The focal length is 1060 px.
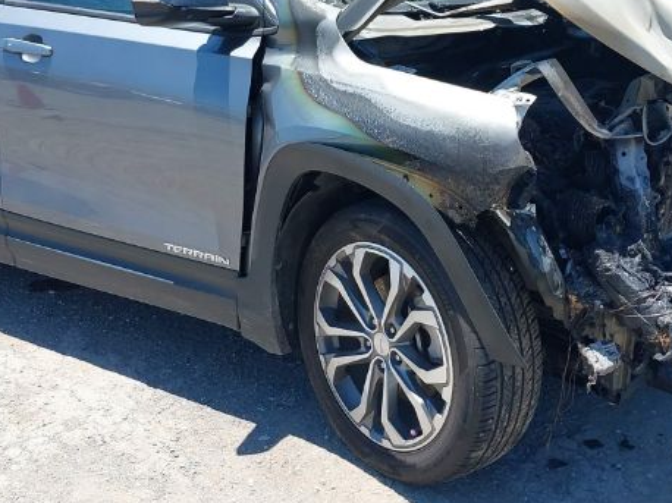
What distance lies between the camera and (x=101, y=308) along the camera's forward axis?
5.13 meters

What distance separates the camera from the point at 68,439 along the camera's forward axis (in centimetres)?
402

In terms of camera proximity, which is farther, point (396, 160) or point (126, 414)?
point (126, 414)

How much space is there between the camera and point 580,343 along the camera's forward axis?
320cm

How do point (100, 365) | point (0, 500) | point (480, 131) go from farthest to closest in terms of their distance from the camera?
point (100, 365), point (0, 500), point (480, 131)

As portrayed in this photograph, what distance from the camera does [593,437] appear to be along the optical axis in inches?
152

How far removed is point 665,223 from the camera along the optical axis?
3.49 metres

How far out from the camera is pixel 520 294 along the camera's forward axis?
126 inches

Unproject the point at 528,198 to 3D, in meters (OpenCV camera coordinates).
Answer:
(0.57, -0.16, 3.10)

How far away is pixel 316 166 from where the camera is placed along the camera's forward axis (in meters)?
3.43

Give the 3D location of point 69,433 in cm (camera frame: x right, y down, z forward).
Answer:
(-101, 68, 406)

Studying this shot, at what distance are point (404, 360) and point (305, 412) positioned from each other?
791 millimetres

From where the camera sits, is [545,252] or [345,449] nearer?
[545,252]

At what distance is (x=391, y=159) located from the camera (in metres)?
3.25

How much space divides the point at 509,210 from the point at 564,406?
1.02 m

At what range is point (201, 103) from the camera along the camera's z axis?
3.70 m

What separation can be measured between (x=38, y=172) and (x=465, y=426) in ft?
6.92

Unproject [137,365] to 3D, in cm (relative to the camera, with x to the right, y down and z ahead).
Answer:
(-85, 48, 455)

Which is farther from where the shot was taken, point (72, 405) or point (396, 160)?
point (72, 405)

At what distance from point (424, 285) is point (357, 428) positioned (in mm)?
635

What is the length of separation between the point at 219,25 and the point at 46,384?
69.8 inches

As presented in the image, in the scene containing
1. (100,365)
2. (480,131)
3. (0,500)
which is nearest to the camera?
(480,131)

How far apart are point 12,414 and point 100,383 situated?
0.38m
